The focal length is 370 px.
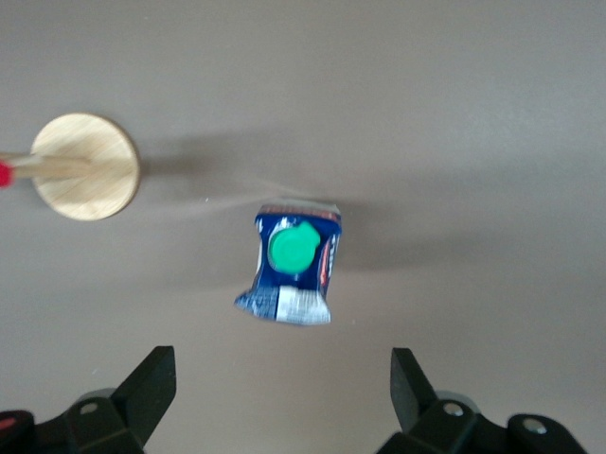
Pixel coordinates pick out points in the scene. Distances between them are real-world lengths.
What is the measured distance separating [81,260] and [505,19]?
57.0 centimetres

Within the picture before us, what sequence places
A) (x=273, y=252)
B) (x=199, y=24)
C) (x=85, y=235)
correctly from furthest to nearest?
(x=85, y=235)
(x=199, y=24)
(x=273, y=252)

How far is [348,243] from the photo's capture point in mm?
444

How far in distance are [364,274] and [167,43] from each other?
0.352 metres

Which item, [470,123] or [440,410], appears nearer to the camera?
[440,410]

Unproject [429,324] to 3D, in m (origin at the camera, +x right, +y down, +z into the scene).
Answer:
(0.155, 0.118, 0.459)

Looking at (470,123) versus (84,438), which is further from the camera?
(470,123)

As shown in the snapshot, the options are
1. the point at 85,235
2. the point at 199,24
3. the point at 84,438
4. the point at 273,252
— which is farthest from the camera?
the point at 85,235

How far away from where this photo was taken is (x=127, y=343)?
463 mm

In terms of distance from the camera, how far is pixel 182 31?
0.409m

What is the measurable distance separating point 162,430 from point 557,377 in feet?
1.704

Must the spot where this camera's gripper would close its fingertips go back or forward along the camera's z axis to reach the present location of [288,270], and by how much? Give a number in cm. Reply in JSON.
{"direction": "forward", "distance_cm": 8.3}

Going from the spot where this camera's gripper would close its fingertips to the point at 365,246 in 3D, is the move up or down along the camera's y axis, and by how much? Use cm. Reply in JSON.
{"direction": "up", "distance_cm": 4.4}

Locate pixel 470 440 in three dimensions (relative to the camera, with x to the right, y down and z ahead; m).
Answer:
(0.043, 0.055, 0.095)

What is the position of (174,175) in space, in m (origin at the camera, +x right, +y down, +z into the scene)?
(-0.155, -0.066, 0.432)

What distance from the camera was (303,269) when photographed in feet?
0.814

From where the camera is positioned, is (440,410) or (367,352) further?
(367,352)

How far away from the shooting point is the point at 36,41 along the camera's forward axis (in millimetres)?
410

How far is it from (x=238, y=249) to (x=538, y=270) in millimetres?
370

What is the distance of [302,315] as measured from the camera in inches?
9.72

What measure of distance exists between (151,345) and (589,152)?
58.3cm

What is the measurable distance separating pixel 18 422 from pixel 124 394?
0.026m

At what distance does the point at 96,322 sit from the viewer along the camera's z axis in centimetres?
45.8

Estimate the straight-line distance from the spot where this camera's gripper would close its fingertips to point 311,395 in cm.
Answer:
34.4

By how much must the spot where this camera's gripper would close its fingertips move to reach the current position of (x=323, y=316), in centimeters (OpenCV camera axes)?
(2.2, -0.5, 8.3)

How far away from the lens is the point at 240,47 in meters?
0.412

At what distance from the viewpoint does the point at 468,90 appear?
0.418 m
